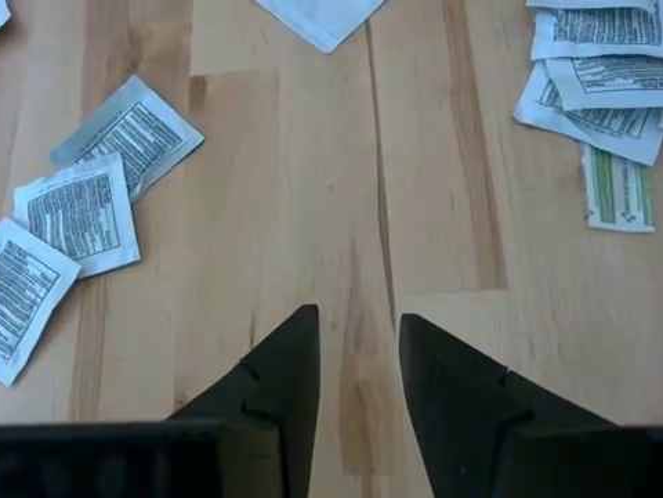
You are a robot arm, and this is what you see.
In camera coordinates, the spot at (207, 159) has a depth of 19.8 cm.
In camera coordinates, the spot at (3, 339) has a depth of 18.1 cm.
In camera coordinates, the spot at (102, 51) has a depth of 22.1 cm.
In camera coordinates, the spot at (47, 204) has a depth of 19.5 cm.
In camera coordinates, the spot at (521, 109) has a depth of 19.0 cm.
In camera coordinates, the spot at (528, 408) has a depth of 6.3 cm.
